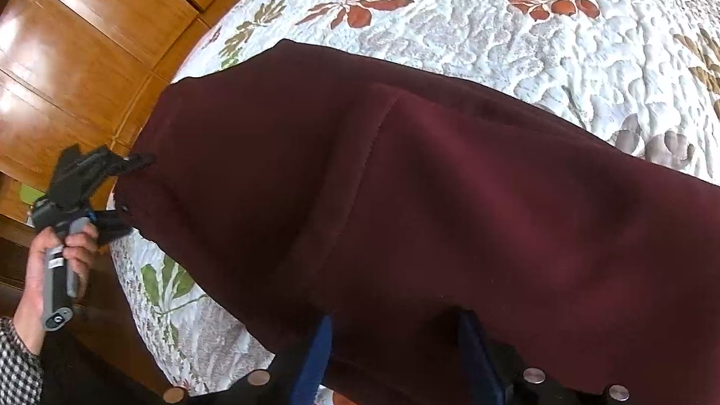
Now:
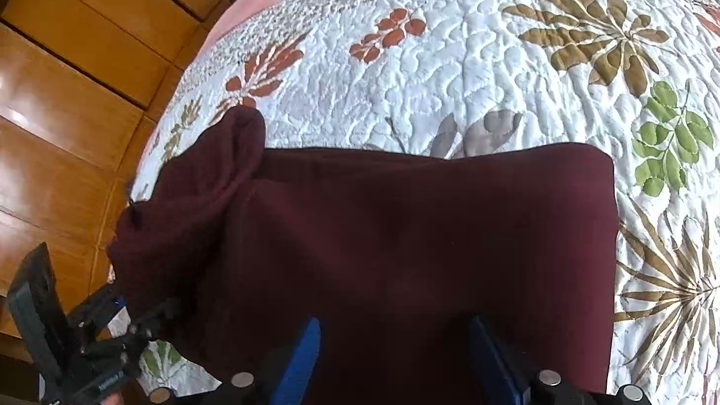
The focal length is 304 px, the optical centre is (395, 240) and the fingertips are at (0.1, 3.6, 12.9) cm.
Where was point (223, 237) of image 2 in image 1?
[337, 141]
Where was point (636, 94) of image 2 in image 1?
out of view
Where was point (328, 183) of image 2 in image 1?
[514, 130]
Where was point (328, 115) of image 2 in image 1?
[483, 54]
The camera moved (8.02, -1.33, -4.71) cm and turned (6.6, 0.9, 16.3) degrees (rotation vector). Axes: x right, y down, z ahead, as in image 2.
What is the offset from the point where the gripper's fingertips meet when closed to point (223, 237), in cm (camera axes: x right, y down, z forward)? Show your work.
Same point in image 1: (337, 141)
Lens distortion: too large to triangulate
Depth ≈ 18.2 cm
Right of the camera ≈ -11.7 cm
Down from the camera ≈ -0.3 cm
From the fingertips = (right, down, depth) − fingertips = (-11.7, -0.3, 18.2) − (0.1, 3.6, 12.9) = (-11.8, -3.9, 5.3) cm
Would closing now pinch that exact spot? no
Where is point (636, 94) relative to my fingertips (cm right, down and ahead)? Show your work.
Same point in image 1: out of view, so can't triangulate
Depth ≈ 13.8 cm
Right of the camera ≈ 16.2 cm
Down from the camera ≈ -9.8 cm
From the fingertips = (right, down, depth) − fingertips = (16.2, -9.8, 13.8) − (0.1, 3.6, 12.9) = (16.1, -13.4, 0.9) cm
Would closing now pinch that exact spot? no
